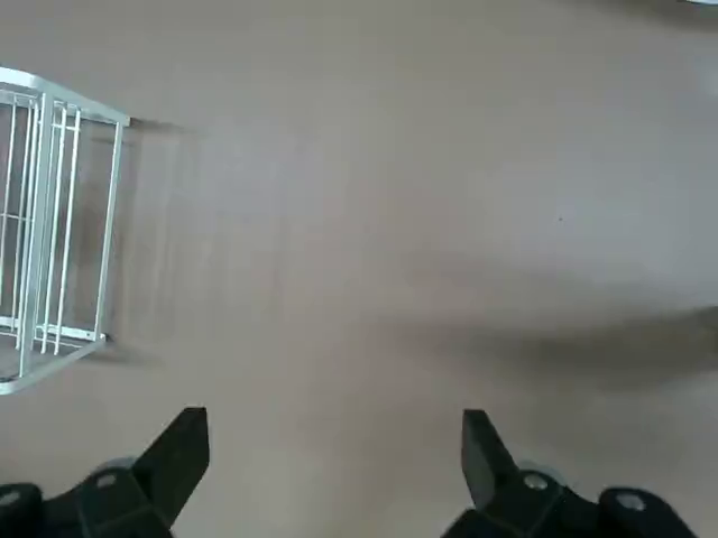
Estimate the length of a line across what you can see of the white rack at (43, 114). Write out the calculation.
Real size: about 32.0 cm
Opposite edges: (64, 87), (64, 365)
Apparent size = 365 - 87 = 278 px
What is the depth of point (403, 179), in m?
0.589
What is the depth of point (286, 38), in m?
0.565
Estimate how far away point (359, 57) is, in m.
0.569
